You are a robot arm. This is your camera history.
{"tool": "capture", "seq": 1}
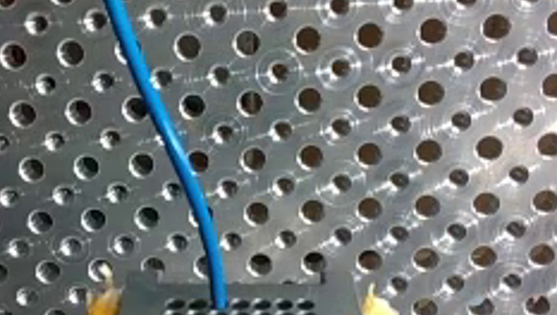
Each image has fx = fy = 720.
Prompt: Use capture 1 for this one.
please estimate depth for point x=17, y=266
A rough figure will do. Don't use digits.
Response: ten inches

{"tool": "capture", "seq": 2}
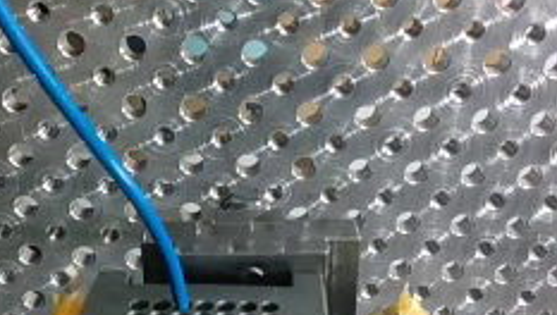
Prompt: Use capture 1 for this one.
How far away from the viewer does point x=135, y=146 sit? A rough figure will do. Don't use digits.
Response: ten inches

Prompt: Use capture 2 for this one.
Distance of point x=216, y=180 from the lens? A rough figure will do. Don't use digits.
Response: ten inches

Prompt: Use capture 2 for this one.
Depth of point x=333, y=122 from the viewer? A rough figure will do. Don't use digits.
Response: ten inches

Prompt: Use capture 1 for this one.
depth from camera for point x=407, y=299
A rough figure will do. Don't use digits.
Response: eleven inches

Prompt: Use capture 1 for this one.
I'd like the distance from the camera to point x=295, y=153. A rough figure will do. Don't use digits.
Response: ten inches

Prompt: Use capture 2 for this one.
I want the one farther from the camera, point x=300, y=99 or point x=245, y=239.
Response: point x=300, y=99

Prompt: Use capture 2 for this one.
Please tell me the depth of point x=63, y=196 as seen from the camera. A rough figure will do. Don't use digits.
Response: ten inches

